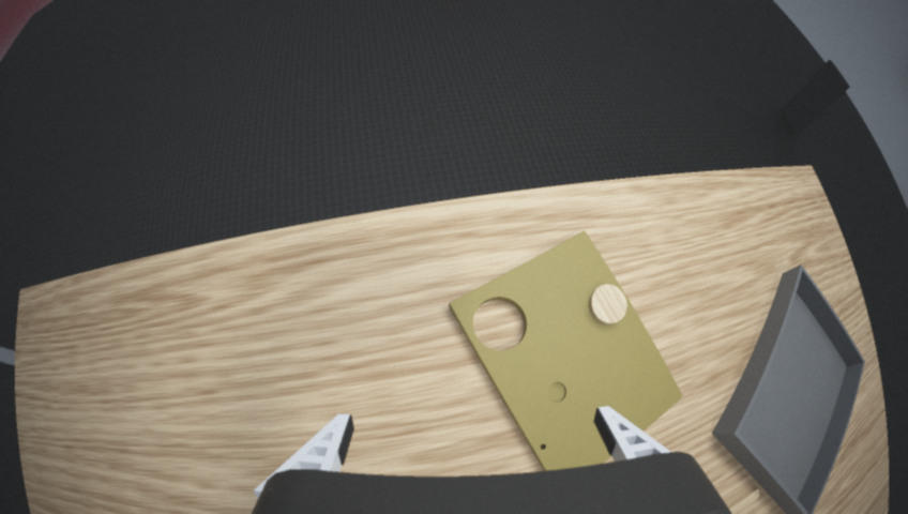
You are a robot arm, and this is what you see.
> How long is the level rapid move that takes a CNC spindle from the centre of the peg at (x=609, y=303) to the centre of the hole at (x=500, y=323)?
About 10.4 cm
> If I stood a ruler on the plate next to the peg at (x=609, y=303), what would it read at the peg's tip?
About 0.8 cm
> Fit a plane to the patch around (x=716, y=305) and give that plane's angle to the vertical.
About 90 deg
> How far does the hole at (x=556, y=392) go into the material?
About 0.4 cm
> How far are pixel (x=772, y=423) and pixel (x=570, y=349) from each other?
About 29.6 cm
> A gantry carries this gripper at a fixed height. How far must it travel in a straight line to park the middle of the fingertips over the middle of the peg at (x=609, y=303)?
About 17.3 cm
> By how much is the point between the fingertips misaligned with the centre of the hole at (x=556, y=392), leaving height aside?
About 9.5 cm
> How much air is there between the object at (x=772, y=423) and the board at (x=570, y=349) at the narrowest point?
About 6.6 cm
